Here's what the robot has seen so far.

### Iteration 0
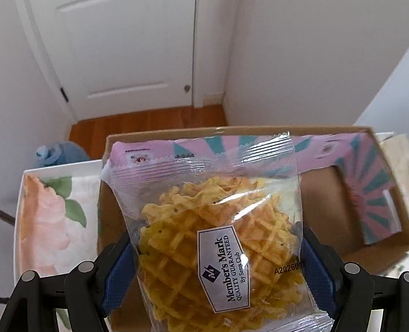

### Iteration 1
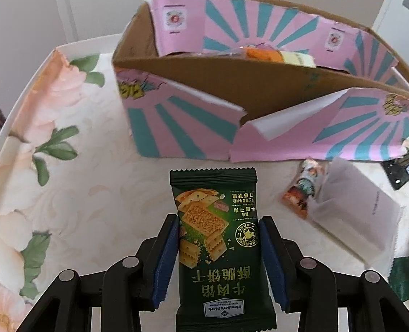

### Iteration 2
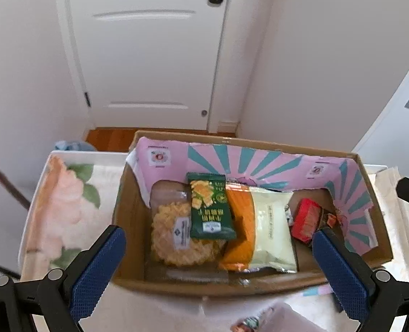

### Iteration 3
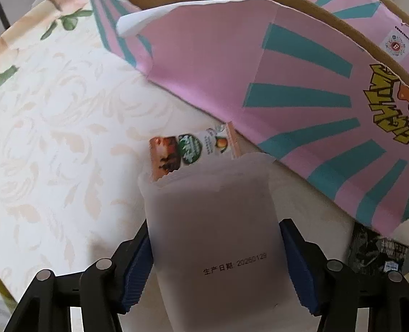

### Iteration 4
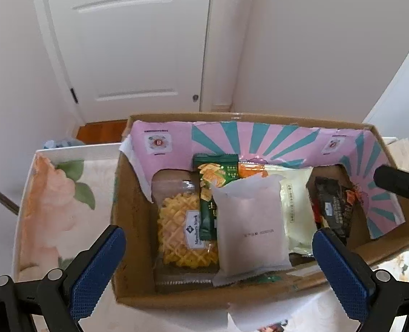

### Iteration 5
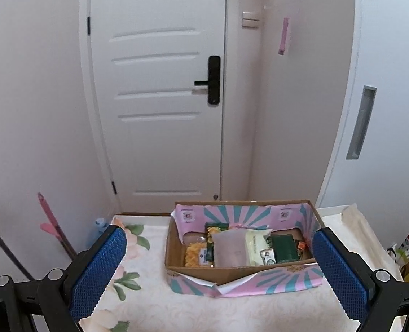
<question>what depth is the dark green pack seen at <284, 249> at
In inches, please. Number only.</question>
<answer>16.9</answer>
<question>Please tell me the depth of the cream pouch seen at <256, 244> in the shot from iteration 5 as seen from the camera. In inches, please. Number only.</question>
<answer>17.1</answer>
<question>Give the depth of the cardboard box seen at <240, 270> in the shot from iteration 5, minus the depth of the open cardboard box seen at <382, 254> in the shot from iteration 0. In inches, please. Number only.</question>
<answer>6.3</answer>
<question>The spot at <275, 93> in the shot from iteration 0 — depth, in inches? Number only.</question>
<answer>25.2</answer>
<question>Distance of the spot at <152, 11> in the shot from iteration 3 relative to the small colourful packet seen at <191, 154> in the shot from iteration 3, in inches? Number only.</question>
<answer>3.3</answer>
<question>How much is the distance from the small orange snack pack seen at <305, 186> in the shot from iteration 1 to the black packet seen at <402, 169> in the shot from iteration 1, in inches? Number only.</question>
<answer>6.3</answer>
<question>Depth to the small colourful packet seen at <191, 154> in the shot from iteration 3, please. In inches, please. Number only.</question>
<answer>5.4</answer>
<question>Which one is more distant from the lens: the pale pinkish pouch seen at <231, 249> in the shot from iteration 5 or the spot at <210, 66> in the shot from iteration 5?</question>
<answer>spot at <210, 66> in the shot from iteration 5</answer>
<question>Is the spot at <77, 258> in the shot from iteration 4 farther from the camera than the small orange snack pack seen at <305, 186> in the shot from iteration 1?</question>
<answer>no</answer>
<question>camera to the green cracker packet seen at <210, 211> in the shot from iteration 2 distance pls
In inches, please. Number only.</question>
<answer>10.2</answer>
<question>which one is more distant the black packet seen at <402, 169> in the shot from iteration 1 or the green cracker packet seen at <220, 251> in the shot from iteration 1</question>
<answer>black packet</answer>
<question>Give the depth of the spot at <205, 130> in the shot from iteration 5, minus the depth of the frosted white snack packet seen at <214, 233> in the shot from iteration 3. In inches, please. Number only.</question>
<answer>46.7</answer>
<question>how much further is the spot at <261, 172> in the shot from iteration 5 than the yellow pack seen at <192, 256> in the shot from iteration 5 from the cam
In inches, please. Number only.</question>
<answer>28.9</answer>
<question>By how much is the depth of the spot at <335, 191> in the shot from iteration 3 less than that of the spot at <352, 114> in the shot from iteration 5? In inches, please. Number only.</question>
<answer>11.6</answer>
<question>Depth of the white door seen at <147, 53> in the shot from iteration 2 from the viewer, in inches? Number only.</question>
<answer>37.9</answer>
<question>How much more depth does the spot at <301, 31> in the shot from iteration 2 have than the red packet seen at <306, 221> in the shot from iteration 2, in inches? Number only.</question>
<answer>9.7</answer>
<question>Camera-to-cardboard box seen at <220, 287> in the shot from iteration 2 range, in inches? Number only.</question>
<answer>6.6</answer>
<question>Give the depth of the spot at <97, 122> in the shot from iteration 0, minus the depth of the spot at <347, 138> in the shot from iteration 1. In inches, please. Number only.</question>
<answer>42.3</answer>
